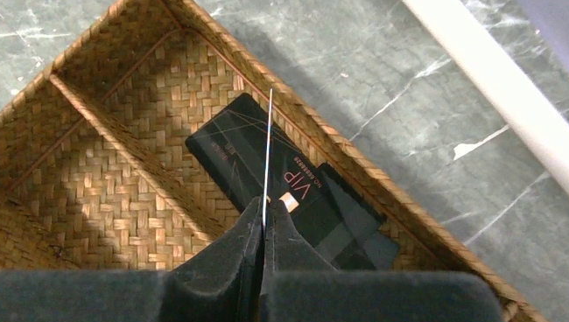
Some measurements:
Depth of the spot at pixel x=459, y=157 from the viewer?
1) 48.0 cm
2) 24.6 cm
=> 2) 24.6 cm
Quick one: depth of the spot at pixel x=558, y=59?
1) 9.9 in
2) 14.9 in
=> 1) 9.9 in
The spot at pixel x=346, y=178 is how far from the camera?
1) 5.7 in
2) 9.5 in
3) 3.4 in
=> 2) 9.5 in
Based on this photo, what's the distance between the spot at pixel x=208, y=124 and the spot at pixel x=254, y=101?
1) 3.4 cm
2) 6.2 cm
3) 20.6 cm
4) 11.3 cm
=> 1) 3.4 cm
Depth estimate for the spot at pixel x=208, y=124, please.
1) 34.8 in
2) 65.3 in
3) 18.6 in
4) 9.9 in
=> 4) 9.9 in
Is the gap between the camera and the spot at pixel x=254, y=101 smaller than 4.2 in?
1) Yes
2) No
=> 2) No
